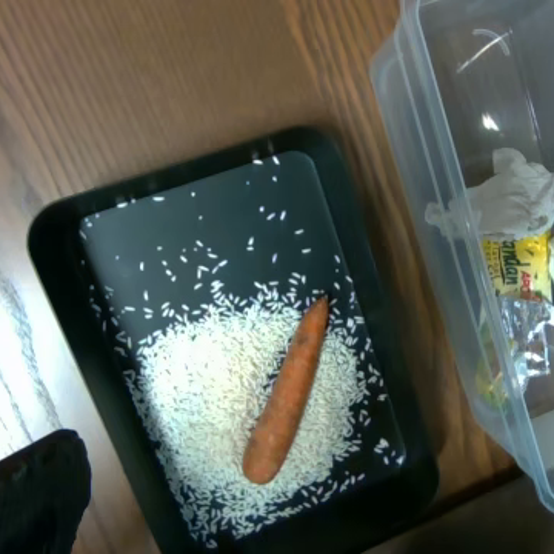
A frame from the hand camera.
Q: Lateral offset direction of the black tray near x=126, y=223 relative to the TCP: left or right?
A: I'm going with left.
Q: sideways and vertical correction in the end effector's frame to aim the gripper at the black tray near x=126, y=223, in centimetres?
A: You'd move 12.4 centimetres left and 3.7 centimetres down.
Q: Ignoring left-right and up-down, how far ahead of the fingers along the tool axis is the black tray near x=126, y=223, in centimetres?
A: 23.1 centimetres more.
